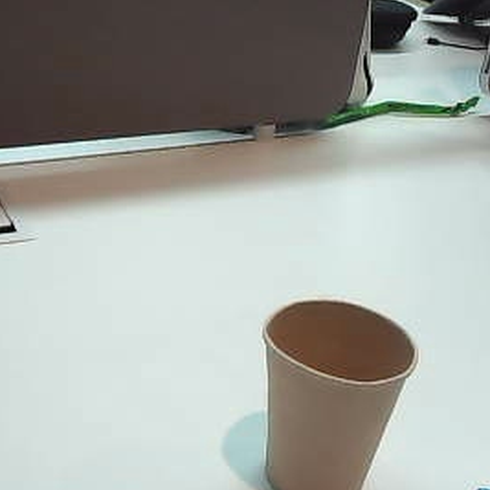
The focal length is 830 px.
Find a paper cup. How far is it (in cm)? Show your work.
Position in the image: (338, 358)
Endpoints: (268, 406), (393, 406)
Apparent span = 393 − 268 = 125 px
Physical span ≈ 6.2 cm
Distance from the camera = focal length × physical span ÷ apparent span = 830 × 6.2 ÷ 125 = 41.2 cm
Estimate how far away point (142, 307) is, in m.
0.599
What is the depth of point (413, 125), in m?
0.985
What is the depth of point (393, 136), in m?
0.948
